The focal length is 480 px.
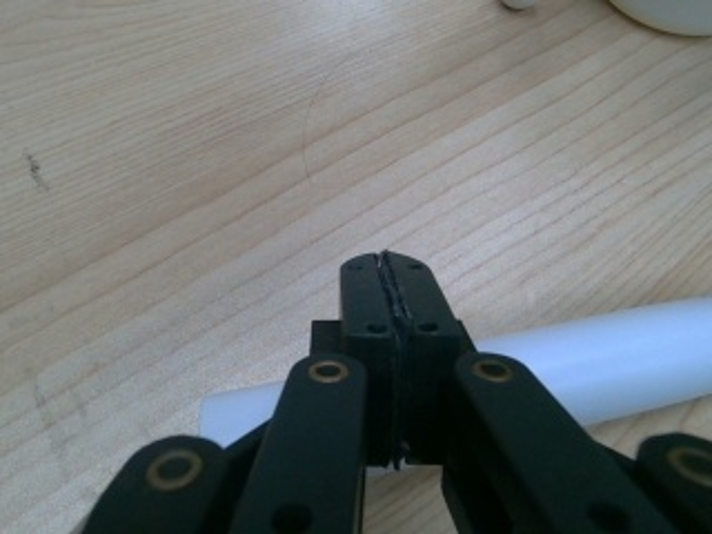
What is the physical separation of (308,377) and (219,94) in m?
0.128

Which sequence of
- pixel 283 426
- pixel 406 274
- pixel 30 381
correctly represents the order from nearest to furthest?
pixel 283 426 → pixel 406 274 → pixel 30 381

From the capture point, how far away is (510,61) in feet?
0.586

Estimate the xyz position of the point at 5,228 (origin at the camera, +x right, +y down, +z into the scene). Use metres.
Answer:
(-0.108, -0.012, 0.142)

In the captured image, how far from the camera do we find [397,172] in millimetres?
157

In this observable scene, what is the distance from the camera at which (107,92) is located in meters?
0.164

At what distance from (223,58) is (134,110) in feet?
0.121

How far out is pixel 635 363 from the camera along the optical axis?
0.403ft

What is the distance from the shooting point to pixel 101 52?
0.559 feet

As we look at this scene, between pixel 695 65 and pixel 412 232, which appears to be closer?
pixel 412 232

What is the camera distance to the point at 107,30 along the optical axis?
0.574 feet

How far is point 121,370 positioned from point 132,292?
0.023m

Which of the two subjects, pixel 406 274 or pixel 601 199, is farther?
pixel 601 199

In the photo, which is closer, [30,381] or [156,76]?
[30,381]

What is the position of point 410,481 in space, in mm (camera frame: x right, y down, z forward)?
(13, 53, 119)

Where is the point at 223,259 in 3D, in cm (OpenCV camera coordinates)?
(-4.0, -0.2, 14.2)

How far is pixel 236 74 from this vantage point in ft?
0.557

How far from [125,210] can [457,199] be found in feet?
0.341

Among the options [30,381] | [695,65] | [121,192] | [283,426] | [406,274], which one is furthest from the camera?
[695,65]

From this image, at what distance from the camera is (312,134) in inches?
6.35

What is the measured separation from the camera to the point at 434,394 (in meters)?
0.079

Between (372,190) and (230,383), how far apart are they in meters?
0.073

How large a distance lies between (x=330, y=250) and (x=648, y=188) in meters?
0.105
